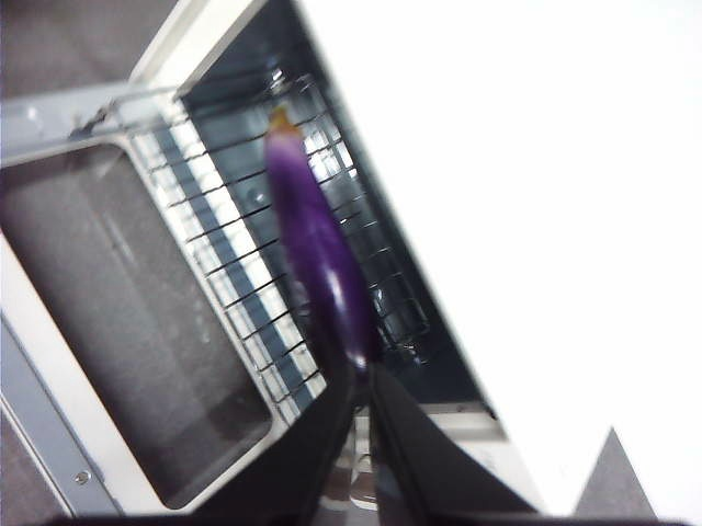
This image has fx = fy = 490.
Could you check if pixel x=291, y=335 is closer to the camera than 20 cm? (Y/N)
N.
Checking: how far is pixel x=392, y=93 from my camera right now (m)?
0.253
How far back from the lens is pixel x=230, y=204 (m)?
0.348
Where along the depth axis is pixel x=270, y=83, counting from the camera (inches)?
15.2
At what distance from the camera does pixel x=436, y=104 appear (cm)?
27.5
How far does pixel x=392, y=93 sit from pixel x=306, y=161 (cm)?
9.2
